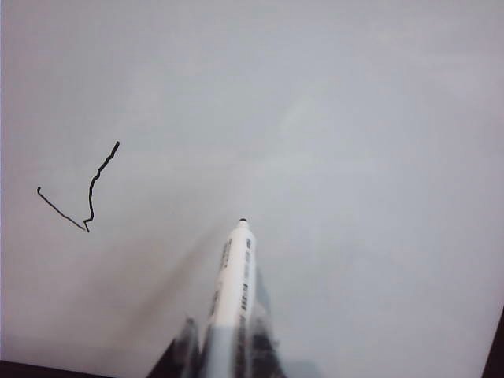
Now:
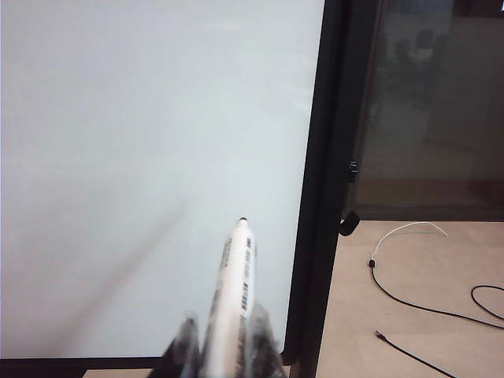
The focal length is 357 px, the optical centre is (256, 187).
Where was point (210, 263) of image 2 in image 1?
[382, 326]
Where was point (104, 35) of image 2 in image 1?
[266, 68]
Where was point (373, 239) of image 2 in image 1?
out of view
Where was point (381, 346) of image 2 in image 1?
out of view
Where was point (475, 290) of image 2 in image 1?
out of view
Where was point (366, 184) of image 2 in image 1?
out of view
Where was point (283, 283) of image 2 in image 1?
[477, 357]
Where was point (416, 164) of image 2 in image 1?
out of view
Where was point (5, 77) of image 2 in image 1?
[159, 126]
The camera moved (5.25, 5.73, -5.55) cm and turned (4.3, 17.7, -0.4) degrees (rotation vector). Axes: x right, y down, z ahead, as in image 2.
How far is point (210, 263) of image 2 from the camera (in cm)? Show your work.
In image 1: (382, 326)
Lens distortion: small
Corrected for the turn = (382, 326) rotated by (-4.3, -17.7, 0.4) degrees = (268, 349)
Parallax in y = 349 − 263 = 86 px
Pixels from centre = 349 − 187 = 162 px
Depth = (focal length × move down − pixels from centre × move ahead) / parallax = (357 × 5.73 − 162 × (-5.55)) / 86 = (2045.61 − (-899.1)) / 86 = 2944.71 / 86 = 34.2 cm
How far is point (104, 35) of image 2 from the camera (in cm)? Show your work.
In image 1: (266, 68)
Lens distortion: small
Corrected for the turn = (266, 68) rotated by (-4.3, -17.7, 0.4) degrees = (155, 93)
Parallax in y = 93 − 35 = 58 px
Pixels from centre = 93 − 187 = -94 px
Depth = (focal length × move down − pixels from centre × move ahead) / parallax = (357 × 5.73 − (-94) × (-5.55)) / 58 = (2045.61 − 521.7) / 58 = 1523.91 / 58 = 26.3 cm
